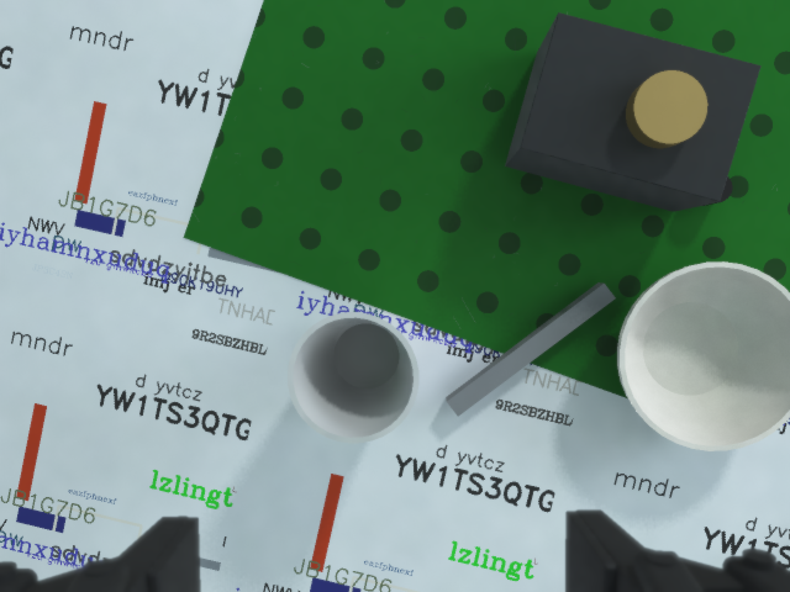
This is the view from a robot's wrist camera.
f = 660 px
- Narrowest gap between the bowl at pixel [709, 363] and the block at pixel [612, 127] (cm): 3.2
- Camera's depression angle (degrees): 86
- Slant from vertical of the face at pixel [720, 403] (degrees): 47
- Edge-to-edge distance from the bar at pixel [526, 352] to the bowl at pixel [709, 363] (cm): 1.2
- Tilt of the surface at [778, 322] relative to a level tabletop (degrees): 63
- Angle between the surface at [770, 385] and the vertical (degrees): 30
